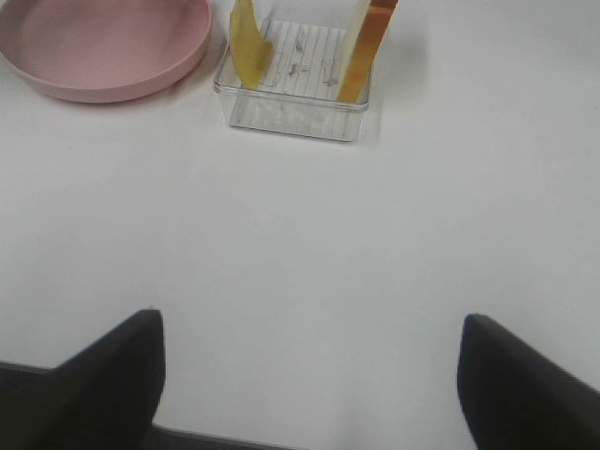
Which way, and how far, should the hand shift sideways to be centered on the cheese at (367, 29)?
For the cheese at (367, 29): 4.8 cm to the right.
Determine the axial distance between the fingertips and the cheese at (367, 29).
Close to 32.7 cm.
